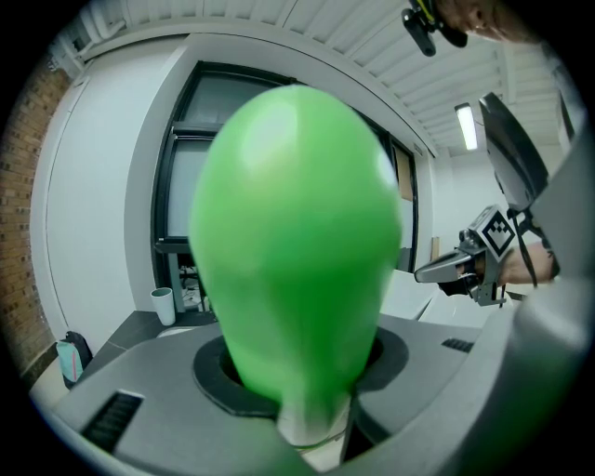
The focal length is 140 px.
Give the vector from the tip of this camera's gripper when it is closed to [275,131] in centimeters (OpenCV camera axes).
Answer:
(-1.7, -9.4, -6.3)

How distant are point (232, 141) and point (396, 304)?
1307 millimetres

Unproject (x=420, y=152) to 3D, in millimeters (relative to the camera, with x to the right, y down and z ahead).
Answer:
(2038, -1398, 1711)

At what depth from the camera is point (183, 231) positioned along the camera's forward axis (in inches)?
32.21

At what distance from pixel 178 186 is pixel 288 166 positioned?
116.2cm

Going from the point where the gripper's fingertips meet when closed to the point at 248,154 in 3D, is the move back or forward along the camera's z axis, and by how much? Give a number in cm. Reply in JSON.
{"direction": "back", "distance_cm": 6.3}

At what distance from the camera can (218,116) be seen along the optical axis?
0.837 meters

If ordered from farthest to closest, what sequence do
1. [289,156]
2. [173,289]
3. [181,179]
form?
[173,289] → [181,179] → [289,156]

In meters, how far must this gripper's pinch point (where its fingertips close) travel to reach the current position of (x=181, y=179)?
1.162

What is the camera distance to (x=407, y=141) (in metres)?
1.779

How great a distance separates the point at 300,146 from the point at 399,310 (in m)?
1.193

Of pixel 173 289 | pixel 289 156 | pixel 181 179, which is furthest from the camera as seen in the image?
pixel 173 289

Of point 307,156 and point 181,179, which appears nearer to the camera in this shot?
point 307,156

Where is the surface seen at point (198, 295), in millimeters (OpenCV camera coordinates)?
(-947, 558, 1099)

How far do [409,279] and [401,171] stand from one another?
1681 mm

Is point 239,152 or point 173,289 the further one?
point 173,289

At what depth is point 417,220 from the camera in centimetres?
213.0

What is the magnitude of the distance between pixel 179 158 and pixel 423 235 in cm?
341.6

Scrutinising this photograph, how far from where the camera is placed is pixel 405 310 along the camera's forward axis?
78.8 cm

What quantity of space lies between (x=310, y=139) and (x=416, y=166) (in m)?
3.272

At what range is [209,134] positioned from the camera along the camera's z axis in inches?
30.04

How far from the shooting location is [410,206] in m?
2.073

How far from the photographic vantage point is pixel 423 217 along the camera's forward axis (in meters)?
2.045

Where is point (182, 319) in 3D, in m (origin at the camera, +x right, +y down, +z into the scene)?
(-0.434, 0.311, 0.388)

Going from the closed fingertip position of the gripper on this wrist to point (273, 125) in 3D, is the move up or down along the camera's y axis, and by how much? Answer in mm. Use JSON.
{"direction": "up", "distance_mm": 97}

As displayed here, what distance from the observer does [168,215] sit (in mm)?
764
